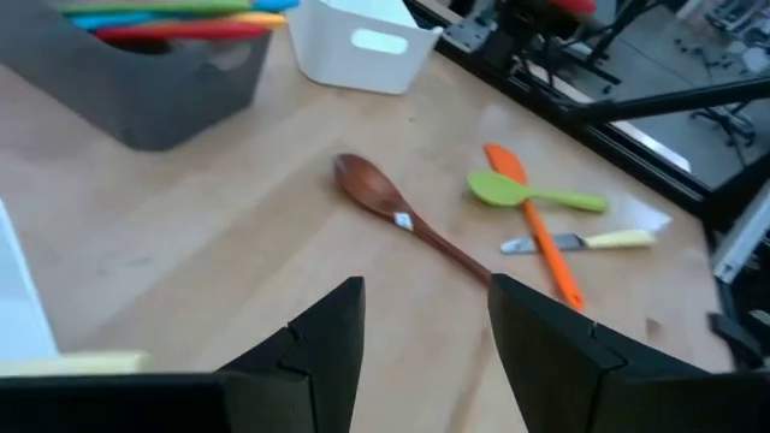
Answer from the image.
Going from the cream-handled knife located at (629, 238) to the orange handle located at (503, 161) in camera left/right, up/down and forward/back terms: 12.8 cm to the left, 8.4 cm up and 2.1 cm forward.
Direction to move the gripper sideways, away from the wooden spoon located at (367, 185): right.
